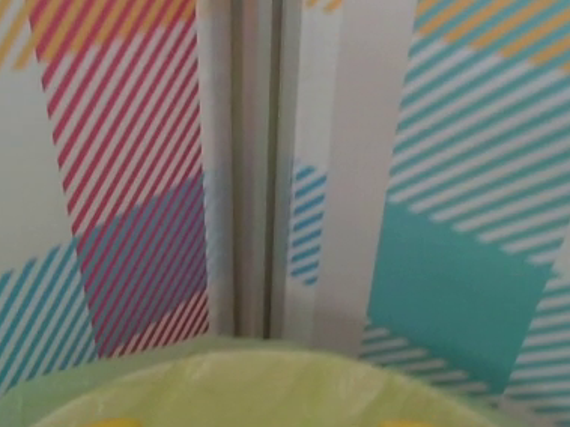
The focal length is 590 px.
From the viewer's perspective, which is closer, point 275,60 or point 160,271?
point 275,60

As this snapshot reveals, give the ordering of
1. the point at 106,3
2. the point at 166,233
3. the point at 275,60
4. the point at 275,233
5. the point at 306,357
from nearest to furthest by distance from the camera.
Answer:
the point at 106,3
the point at 306,357
the point at 275,60
the point at 166,233
the point at 275,233

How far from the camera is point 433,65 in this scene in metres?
0.266

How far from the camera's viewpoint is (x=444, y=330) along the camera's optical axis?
12.90 inches

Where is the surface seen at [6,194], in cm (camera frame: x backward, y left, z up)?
(-24.1, 11.6, 0.8)

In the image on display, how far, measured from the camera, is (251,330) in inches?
16.08

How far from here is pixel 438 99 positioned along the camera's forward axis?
0.272 metres

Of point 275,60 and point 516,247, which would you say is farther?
point 275,60

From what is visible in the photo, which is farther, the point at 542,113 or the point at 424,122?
the point at 424,122

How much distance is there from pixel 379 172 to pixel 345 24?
0.249ft

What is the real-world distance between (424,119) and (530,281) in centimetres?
9.1

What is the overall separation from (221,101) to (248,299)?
141 mm

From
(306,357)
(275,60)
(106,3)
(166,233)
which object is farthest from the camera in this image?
(166,233)

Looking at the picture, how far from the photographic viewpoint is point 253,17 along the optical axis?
0.924 feet

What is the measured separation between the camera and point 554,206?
25.9 centimetres

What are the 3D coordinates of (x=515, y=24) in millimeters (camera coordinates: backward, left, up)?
(-238, -90, 74)

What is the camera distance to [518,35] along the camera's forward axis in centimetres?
23.8

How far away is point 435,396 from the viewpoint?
10.29 inches

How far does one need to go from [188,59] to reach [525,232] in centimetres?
17.9

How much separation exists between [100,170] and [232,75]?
8.2 centimetres

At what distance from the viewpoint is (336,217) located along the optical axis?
34.4 centimetres

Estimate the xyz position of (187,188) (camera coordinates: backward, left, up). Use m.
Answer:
(-0.330, 0.055, 0.014)

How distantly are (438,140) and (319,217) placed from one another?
0.096m
